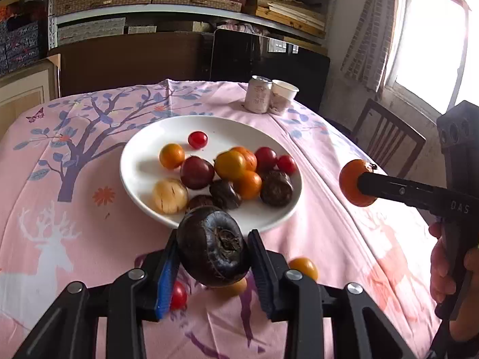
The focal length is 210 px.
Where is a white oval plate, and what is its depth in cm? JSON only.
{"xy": [136, 178], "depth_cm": 25.6}
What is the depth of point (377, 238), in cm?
25.4
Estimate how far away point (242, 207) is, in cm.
26.0
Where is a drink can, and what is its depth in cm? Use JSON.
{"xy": [259, 94], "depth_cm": 47.4}
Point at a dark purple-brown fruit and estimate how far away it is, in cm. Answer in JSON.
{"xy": [214, 246], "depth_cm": 9.5}
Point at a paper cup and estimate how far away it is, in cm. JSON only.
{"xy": [283, 96], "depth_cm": 48.0}
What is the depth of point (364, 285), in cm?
19.2
